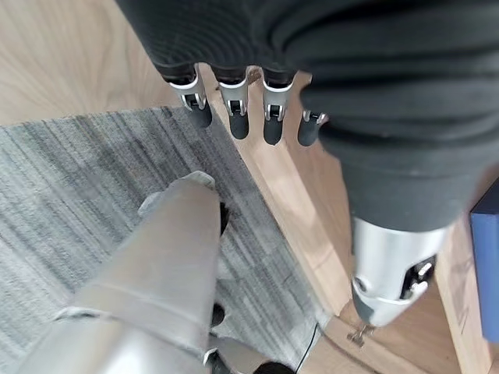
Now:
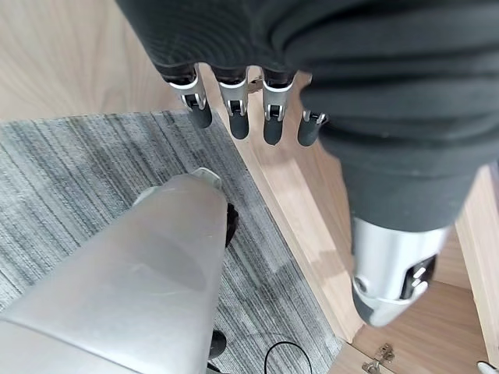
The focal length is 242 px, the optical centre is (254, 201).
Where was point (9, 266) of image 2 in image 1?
[29, 251]
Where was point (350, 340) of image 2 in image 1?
[337, 313]
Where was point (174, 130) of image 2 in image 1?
[171, 123]
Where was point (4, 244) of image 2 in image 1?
[24, 232]
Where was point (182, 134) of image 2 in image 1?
[180, 127]
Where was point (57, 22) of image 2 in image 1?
[71, 48]
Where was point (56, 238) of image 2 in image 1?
[69, 225]
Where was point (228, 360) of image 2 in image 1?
[226, 331]
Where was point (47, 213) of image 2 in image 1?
[60, 203]
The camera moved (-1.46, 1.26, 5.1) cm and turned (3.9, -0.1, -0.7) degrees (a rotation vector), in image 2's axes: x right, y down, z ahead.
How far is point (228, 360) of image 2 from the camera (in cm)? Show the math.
Same point in image 1: (226, 331)
Lens distortion: small
Corrected for the turn = (226, 331) rotated by (-3.9, 0.1, 0.7) degrees = (224, 353)
Disparity in y = 353 - 360 = -7 px, too small to triangulate
Depth by eye ≈ 64.3 cm
